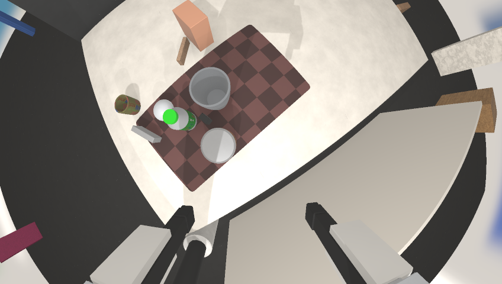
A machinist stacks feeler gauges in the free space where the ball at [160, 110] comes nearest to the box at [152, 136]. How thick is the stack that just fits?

around 4 cm

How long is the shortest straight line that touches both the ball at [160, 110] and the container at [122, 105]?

around 6 cm

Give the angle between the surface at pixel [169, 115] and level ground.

around 0 deg

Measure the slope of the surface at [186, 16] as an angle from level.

around 0 deg

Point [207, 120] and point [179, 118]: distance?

around 8 cm

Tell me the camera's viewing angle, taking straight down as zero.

around 5 deg

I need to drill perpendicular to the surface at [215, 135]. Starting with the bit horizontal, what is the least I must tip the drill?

around 90 deg

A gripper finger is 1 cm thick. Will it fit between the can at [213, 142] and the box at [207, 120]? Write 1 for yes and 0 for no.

1

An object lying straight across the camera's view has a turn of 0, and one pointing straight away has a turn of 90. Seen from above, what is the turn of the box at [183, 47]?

around 81 deg

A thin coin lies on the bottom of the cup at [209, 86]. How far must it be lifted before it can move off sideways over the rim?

around 13 cm

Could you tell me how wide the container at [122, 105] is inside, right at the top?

around 4 cm

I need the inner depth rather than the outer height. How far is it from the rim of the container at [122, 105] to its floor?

around 7 cm

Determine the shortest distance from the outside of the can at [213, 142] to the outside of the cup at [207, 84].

around 4 cm

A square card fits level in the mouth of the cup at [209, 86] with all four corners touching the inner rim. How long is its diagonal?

around 7 cm

